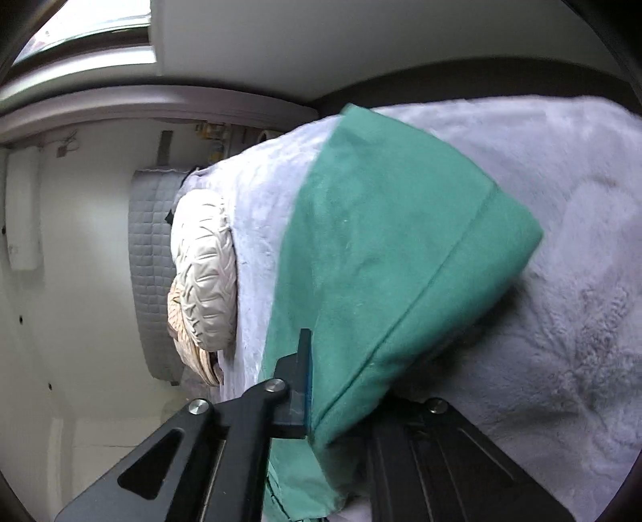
Relative to the camera, the point at column 272, row 95 sits at a depth of 110.0 centimeters.
Along the camera's viewing axis, the point at column 230, row 412 is 6.9 centimeters out.
The range from the camera to the point at column 175, row 361 is 163.9 centimeters.
From the look of it, the point at column 246, row 352 is 41.9 centimeters from the camera.
Comparing the point at column 108, row 259 with the point at column 241, row 310, the object at greater depth is the point at column 108, row 259.
The point at column 478, row 296 appears at a camera distance of 6.7 centimeters.
Straight-line distance, the point at column 241, row 310 to the point at column 175, row 361: 168.5 centimeters.
The point at column 230, row 412 and the point at column 478, row 296 are 8.9 centimeters apart.
